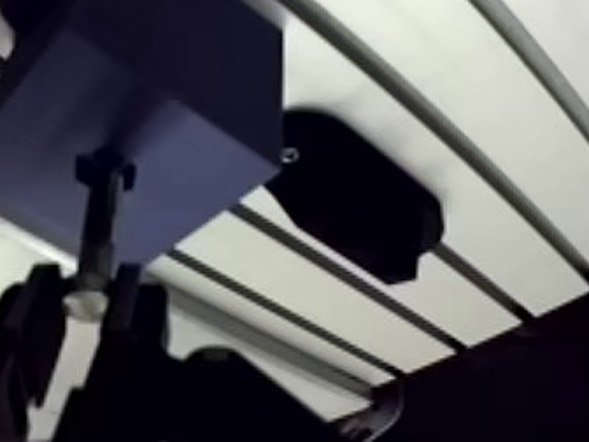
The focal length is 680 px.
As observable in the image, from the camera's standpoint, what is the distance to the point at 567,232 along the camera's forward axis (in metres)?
0.327

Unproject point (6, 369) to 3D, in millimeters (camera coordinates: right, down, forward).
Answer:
(-55, 29, 119)

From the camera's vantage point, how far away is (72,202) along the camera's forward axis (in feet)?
0.670

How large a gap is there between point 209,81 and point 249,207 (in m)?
0.131

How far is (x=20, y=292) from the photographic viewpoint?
0.493 ft

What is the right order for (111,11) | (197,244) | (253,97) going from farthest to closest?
1. (197,244)
2. (253,97)
3. (111,11)

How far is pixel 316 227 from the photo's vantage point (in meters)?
0.267

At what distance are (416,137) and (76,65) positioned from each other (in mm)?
158

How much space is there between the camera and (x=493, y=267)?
0.351m

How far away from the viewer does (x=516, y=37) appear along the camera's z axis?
247 mm

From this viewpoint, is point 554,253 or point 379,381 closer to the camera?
point 554,253

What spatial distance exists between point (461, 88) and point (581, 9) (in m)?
0.058

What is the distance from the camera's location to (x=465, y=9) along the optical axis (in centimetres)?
23.1

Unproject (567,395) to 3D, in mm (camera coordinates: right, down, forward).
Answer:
(1096, 680, 2452)

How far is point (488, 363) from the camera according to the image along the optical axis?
2.274 meters

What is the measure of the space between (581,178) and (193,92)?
201 mm

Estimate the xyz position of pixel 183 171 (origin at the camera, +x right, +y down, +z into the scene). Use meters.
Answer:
(-0.032, -0.015, 0.194)

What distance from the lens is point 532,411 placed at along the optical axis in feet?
8.351

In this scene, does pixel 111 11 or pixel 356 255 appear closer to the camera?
pixel 111 11

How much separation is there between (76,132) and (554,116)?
0.195 m

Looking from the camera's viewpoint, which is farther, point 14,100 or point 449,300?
point 449,300

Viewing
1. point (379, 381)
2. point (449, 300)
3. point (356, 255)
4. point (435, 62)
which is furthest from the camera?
point (379, 381)

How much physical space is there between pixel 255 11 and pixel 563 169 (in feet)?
0.523
